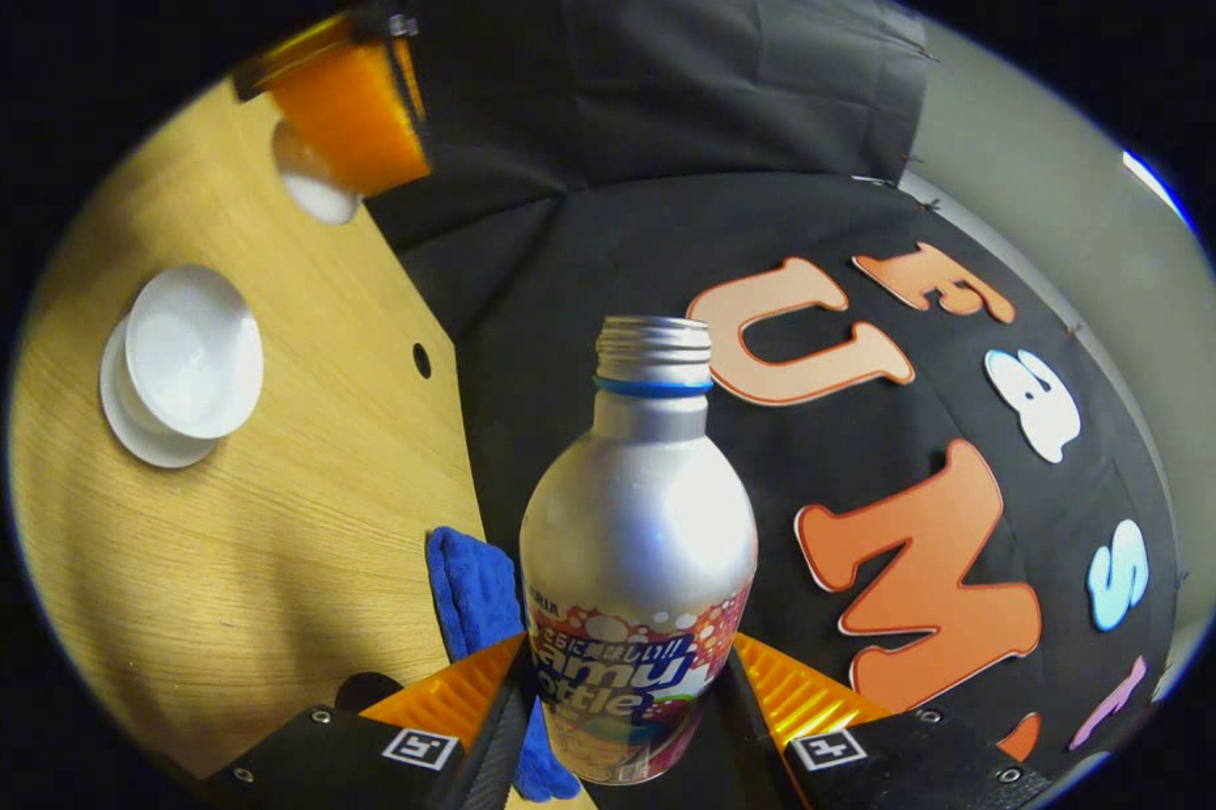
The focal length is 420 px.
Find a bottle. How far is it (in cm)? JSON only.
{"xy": [639, 535], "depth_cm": 8.6}
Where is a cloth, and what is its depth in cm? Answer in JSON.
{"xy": [470, 568], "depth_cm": 37.6}
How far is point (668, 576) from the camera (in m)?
0.085
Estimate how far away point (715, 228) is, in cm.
66.0
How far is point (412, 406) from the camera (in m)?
0.450
